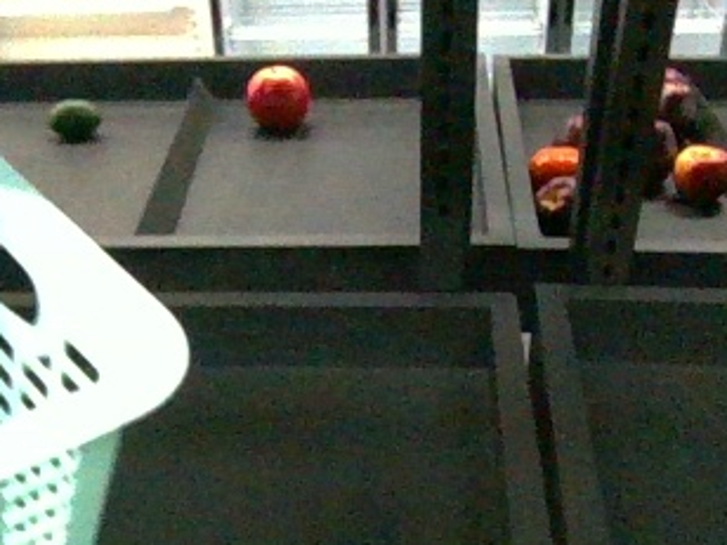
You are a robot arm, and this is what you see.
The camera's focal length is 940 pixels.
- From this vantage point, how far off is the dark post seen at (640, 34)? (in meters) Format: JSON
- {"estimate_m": 0.796}
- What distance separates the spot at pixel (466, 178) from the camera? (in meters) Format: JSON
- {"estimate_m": 0.871}
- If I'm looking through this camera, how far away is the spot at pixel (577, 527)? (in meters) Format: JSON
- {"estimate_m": 0.601}
